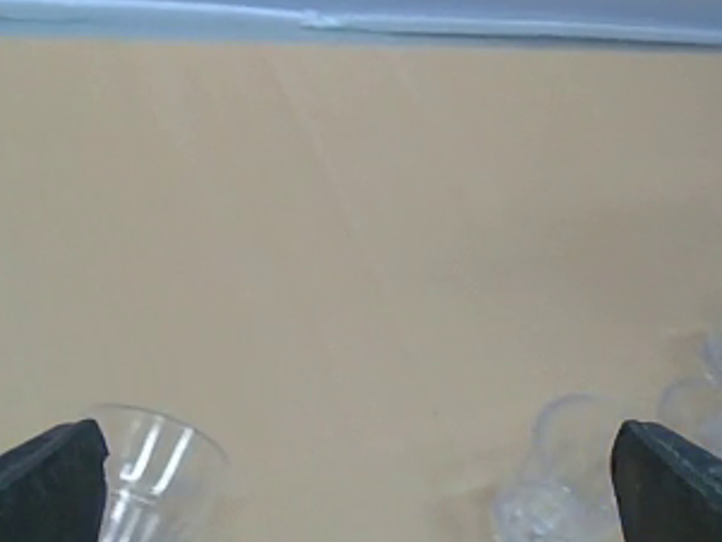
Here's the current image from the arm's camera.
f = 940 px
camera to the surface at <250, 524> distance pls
approximately 40.5 centimetres
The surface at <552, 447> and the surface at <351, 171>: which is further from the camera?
the surface at <351, 171>
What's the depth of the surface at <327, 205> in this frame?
approximately 55.3 centimetres
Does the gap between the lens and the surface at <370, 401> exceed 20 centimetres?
yes
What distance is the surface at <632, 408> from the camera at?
approximately 51.8 centimetres
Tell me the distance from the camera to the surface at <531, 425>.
approximately 48.8 centimetres
